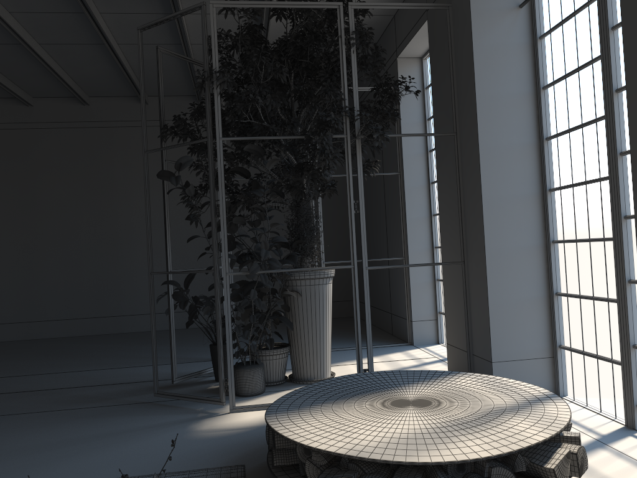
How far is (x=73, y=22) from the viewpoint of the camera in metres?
6.95

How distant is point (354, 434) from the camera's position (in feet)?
8.85

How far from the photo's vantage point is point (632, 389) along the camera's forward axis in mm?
3611

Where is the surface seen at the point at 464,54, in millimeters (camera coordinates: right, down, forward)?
(1234, -1561, 4668)

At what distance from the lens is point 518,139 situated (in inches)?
178

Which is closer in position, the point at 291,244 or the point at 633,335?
the point at 633,335

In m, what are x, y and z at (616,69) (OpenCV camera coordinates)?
(1.98, -1.13, 3.66)

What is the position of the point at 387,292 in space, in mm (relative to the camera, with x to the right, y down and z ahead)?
(1040, 807, 8271)

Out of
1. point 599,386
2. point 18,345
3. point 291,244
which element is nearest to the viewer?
point 599,386

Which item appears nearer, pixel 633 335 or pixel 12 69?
pixel 633 335

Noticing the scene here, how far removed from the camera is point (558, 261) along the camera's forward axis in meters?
4.44

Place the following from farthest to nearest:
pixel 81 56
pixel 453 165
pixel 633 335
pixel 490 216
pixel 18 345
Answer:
pixel 18 345, pixel 81 56, pixel 453 165, pixel 490 216, pixel 633 335

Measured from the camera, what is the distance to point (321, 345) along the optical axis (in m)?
5.41

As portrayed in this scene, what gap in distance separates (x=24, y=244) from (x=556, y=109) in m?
9.04

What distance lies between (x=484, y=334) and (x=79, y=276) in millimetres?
7820

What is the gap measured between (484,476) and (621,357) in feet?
6.12

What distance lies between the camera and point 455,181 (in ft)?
16.4

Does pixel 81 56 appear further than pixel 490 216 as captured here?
Yes

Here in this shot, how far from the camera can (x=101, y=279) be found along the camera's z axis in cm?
999

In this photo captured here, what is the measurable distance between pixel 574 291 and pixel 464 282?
90cm

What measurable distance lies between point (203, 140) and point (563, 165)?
2905 millimetres

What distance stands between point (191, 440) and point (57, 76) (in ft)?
22.5

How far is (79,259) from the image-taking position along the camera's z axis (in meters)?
9.95
